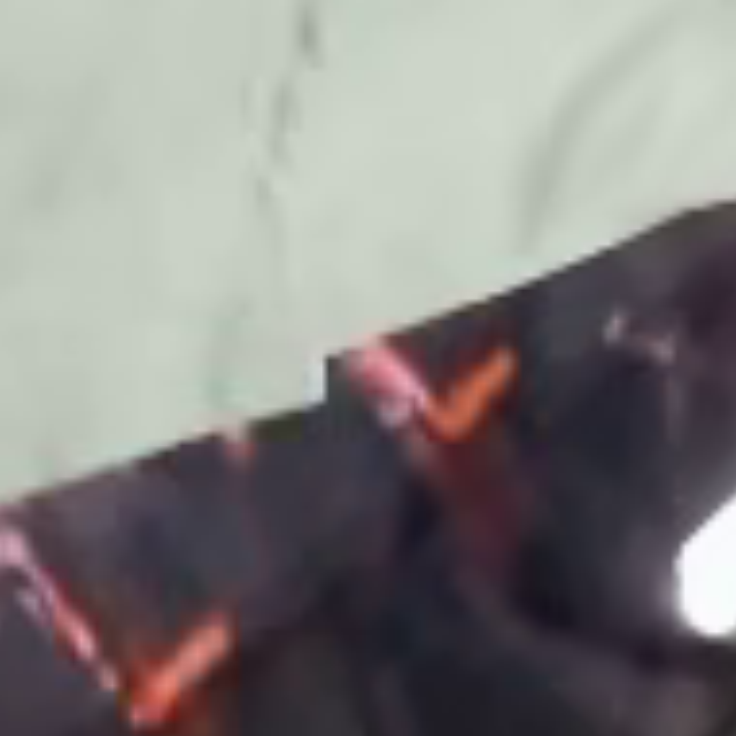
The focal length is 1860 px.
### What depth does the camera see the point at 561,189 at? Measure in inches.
approximately 17.6 in

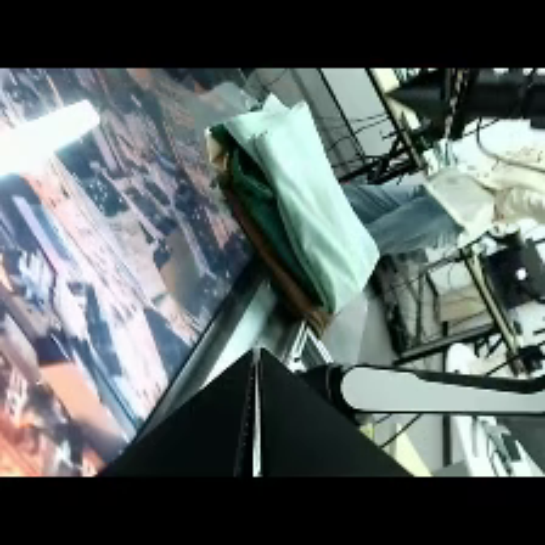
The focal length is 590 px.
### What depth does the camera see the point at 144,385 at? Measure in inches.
approximately 23.2 in

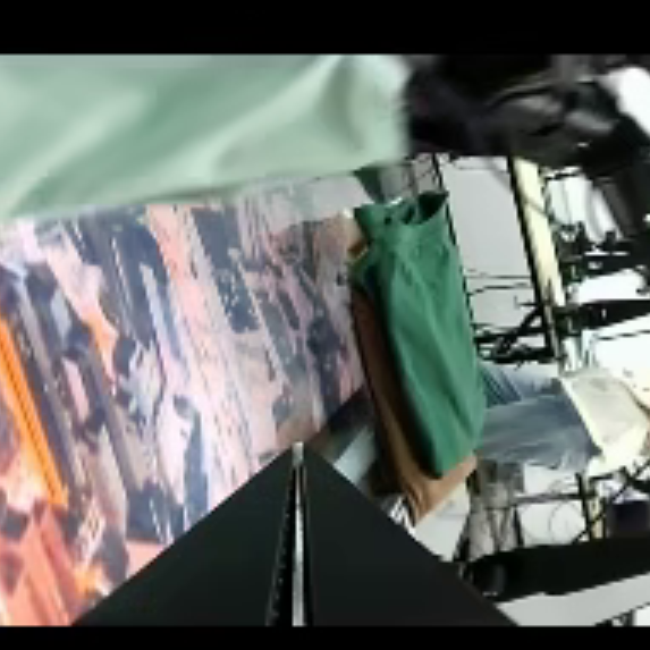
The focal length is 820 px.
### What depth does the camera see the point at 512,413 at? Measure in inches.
approximately 84.2 in

